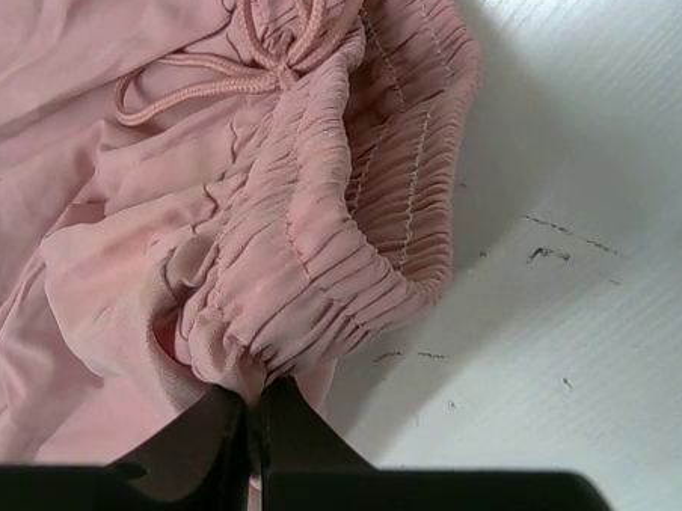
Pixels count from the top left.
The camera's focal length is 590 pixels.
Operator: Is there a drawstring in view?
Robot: yes
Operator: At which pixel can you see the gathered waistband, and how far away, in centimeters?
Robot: [316, 260], 12.2 cm
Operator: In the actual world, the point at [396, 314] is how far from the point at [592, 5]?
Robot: 12.5 cm
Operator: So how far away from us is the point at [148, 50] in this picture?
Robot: 23.0 cm
